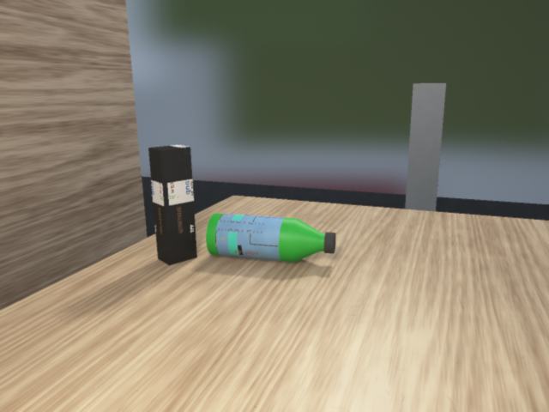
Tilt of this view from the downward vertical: 75 degrees
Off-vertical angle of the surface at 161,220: 0 degrees
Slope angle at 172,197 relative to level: 90 degrees
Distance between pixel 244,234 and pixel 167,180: 13.1 cm
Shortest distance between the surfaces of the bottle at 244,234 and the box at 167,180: 2.0 cm
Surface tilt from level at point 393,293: 0 degrees
